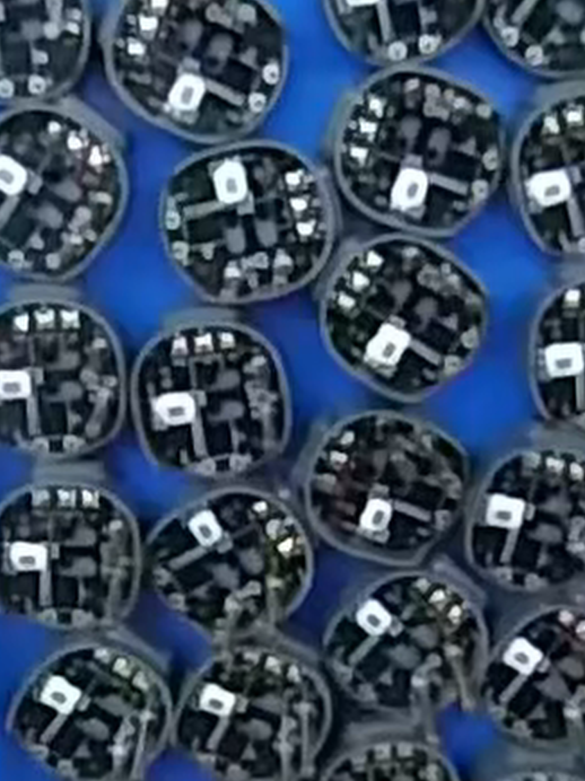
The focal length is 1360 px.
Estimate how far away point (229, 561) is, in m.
0.226
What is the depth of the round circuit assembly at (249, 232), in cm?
21.7
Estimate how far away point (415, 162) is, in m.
0.213
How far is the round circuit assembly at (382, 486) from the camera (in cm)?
22.7
